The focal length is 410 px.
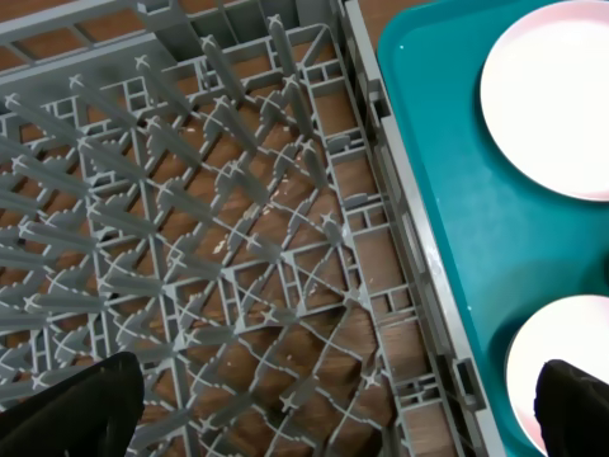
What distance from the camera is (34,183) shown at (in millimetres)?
407

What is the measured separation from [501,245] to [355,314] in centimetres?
13.6

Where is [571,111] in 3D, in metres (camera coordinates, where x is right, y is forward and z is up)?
(0.237, 0.345, 0.105)

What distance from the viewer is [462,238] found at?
339mm

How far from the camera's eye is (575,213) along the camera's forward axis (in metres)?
0.328

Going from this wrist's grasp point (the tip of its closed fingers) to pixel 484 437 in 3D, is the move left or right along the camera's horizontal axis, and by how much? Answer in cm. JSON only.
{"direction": "right", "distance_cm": 9.3}

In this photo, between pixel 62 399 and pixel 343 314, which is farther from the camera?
pixel 343 314

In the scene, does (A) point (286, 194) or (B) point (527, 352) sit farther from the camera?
(A) point (286, 194)

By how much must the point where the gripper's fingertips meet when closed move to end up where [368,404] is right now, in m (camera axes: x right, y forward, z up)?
(0.042, 0.220, -0.102)

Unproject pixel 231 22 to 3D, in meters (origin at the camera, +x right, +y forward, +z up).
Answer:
(-0.064, 0.374, 0.184)

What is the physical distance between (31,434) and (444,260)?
0.314 metres

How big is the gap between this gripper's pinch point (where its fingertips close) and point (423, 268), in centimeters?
17.9

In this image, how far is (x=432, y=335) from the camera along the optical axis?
291 millimetres

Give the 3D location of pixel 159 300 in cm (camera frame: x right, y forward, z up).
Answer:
(-12.1, 35.7, -6.0)

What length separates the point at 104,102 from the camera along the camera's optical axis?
35.8 centimetres

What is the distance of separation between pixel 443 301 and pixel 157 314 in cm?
23.8

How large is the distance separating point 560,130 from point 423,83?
12.8 centimetres

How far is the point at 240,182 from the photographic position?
0.340 metres

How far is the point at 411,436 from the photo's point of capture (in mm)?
306

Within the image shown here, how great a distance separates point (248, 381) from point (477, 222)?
0.231 m

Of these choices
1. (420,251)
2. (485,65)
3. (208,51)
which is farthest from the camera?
(485,65)

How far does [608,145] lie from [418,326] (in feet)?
0.751

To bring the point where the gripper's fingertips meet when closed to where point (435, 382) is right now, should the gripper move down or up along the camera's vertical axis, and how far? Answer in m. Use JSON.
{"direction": "down", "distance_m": 0.084}

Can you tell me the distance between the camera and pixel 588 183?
0.326 metres

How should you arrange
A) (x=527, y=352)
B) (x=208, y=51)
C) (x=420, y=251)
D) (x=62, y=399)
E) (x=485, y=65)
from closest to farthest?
(x=62, y=399)
(x=420, y=251)
(x=527, y=352)
(x=208, y=51)
(x=485, y=65)

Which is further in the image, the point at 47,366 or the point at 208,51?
the point at 47,366

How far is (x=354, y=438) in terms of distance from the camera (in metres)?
0.313
